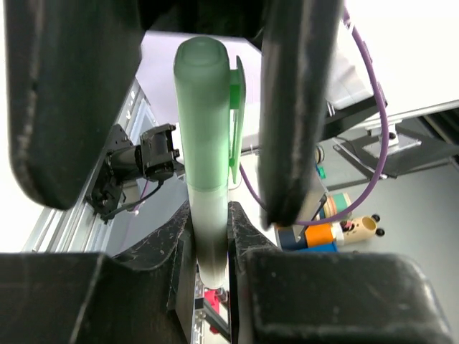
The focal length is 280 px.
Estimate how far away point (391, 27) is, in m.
0.627
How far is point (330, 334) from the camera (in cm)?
2.9
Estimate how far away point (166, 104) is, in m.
0.775
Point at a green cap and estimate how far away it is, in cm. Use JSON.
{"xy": [209, 89], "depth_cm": 7.0}
